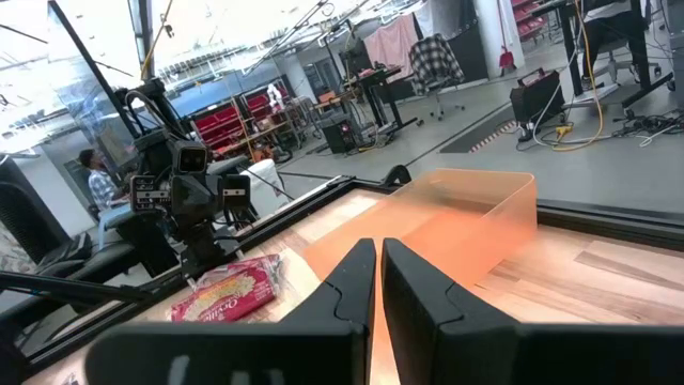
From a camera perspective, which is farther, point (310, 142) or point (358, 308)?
point (310, 142)

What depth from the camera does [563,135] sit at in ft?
8.920

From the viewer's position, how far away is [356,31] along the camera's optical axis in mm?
4862

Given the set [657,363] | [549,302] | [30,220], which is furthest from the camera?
[30,220]

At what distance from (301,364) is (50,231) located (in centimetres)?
158.9

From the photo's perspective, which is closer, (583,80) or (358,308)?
(358,308)

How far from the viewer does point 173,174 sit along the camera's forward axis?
1.790 ft

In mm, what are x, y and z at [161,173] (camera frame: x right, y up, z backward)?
(-307, 34, -577)

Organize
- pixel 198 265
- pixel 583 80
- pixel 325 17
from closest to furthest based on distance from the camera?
pixel 198 265, pixel 583 80, pixel 325 17

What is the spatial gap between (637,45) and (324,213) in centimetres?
297.3

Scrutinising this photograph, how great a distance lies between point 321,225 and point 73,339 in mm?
535

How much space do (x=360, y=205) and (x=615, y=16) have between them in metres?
2.936

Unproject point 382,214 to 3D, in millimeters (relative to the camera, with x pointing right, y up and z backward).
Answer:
(57, -31, -516)

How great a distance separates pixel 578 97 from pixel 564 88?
0.158m

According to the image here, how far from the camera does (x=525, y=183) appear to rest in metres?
0.408

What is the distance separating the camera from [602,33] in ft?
8.610

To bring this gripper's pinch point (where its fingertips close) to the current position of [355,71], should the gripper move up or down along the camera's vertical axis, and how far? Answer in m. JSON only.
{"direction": "up", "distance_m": 1.792}

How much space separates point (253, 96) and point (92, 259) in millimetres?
4175

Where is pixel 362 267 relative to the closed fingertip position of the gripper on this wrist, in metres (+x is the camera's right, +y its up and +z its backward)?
(-0.006, 0.001, 0.028)

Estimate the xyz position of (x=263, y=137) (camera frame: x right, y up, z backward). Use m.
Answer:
(-1.175, 0.820, -5.019)

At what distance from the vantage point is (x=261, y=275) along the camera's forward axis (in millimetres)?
544

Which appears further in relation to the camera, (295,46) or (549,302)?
(295,46)

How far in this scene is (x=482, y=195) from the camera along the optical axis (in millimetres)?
474

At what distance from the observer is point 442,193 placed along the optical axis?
1.792 ft

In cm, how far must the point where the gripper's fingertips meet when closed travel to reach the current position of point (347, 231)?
38.2

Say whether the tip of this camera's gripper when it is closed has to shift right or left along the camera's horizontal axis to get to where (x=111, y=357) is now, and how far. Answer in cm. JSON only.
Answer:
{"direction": "left", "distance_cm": 3.4}

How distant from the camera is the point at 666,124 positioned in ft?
7.225
